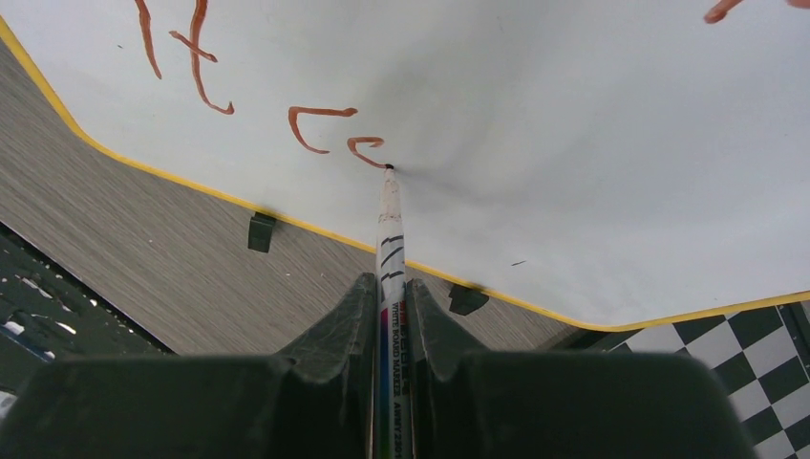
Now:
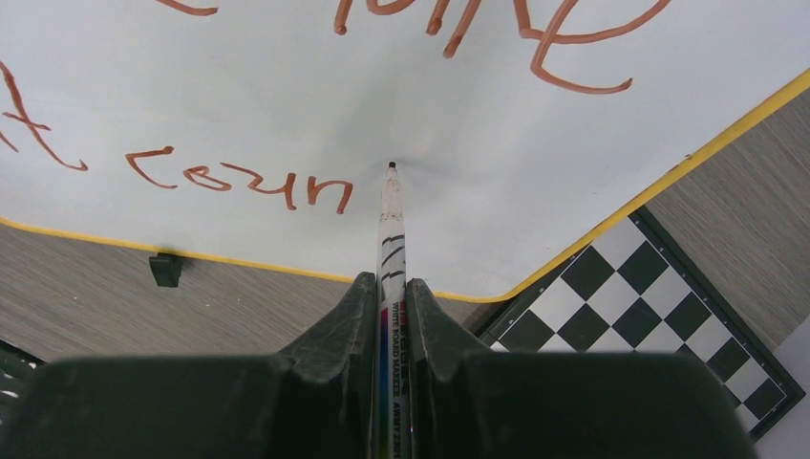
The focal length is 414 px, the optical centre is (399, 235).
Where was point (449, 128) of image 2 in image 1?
[727, 163]
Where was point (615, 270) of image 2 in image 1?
[724, 319]
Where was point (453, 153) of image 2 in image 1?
[702, 189]
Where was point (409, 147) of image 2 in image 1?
[653, 172]
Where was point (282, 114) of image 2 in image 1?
[528, 104]
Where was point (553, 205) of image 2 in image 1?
[767, 262]
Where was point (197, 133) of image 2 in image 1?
[398, 102]
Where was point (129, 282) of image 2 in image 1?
[210, 235]
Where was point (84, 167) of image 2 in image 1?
[229, 111]
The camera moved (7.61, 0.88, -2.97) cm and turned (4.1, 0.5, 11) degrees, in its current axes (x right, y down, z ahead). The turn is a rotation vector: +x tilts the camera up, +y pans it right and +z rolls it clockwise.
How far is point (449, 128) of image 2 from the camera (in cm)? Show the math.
Match in image 1: (727, 163)
Lens distortion: small
With the camera's turn undone = (727, 163) rotated by (-4.1, -0.5, -11) degrees = (700, 134)
Shift in x = 700 - 449 = 251 px
Pixels from centre = 700 - 399 = 301 px
Depth = (focal length * move right - pixels from centre * move ahead) / shift = (414 * 7.61 - 301 * (-2.97)) / 251 = (3150.54 - (-893.97)) / 251 = 4044.51 / 251 = 16.1 cm
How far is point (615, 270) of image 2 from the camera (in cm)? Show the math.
Match in image 1: (724, 319)
Lens distortion: small
With the camera's turn undone = (724, 319) rotated by (-4.1, -0.5, -11) degrees = (735, 285)
Shift in x = 735 - 615 = 120 px
Pixels from centre = 735 - 399 = 336 px
Depth = (focal length * move right - pixels from centre * move ahead) / shift = (414 * 7.61 - 336 * (-2.97)) / 120 = (3150.54 - (-997.92)) / 120 = 4148.46 / 120 = 34.6 cm
